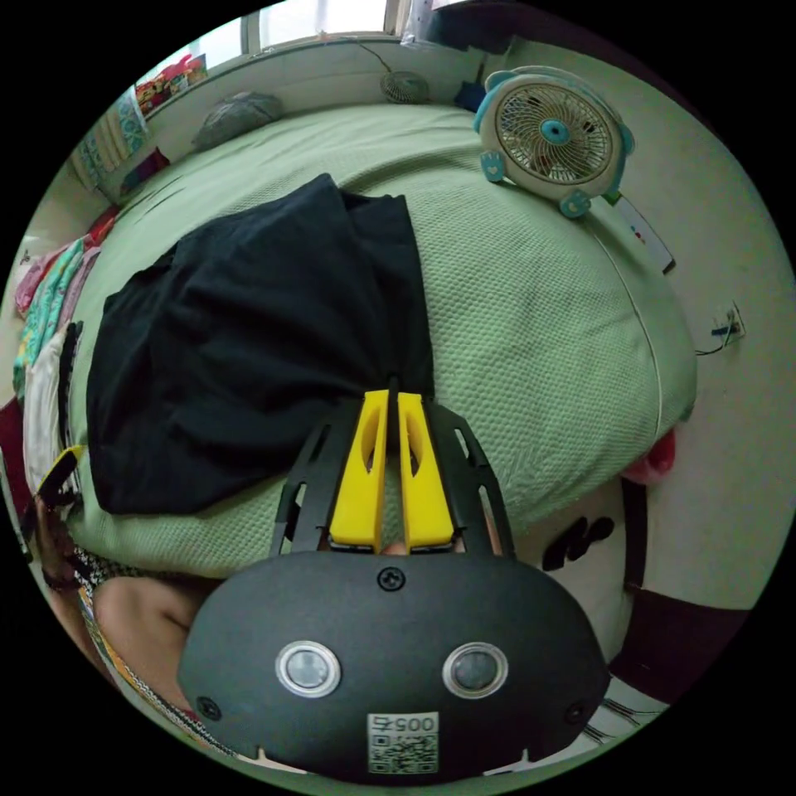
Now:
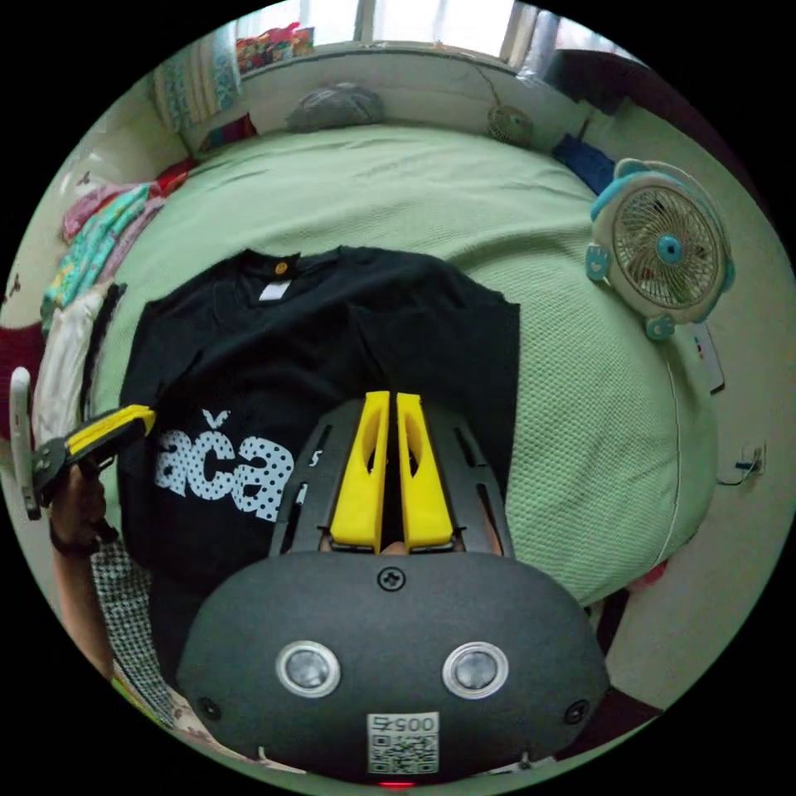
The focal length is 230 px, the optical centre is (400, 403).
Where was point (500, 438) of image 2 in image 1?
[411, 297]
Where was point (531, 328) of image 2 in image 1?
[427, 217]
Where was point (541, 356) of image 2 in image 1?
[440, 234]
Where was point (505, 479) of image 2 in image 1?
[428, 331]
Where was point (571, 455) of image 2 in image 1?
[501, 306]
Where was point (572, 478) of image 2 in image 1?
[510, 326]
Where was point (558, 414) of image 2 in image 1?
[472, 273]
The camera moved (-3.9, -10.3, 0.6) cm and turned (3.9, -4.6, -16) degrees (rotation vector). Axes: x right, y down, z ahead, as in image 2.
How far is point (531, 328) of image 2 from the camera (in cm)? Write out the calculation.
Same point in image 1: (427, 217)
Lens distortion: too large to triangulate
Depth by eye ≈ 22.4 cm
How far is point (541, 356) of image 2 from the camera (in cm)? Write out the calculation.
Same point in image 1: (440, 234)
Lens distortion: too large to triangulate
Depth by eye ≈ 21.7 cm
